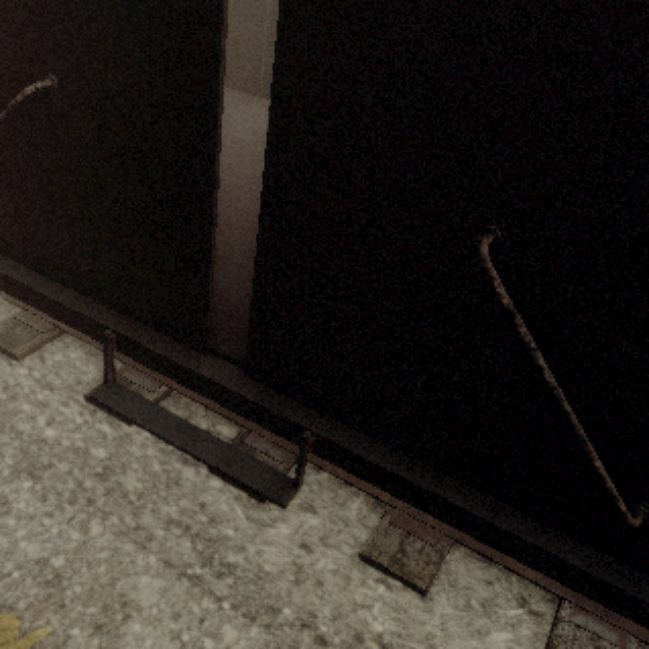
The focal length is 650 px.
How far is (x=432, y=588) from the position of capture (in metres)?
3.58

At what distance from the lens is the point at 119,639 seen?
3.25m

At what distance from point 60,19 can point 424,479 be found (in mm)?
2248

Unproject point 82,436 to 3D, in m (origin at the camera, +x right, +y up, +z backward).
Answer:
(-1.54, -0.71, -4.09)

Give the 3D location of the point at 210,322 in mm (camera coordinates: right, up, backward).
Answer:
(-506, 10, -2846)

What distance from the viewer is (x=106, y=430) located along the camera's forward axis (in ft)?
13.6

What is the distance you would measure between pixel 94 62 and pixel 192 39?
1.63 feet

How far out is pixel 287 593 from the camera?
11.5 feet

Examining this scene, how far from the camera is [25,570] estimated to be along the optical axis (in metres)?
3.46

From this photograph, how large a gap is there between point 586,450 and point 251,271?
6.77ft

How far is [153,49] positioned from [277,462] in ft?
8.45

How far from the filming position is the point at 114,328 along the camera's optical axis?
3000mm

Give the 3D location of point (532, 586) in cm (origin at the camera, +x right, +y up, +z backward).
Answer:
(115, -146, -369)

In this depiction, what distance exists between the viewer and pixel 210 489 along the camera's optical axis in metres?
3.88

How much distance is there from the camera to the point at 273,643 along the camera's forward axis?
3.36 meters

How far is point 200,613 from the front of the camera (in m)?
3.43
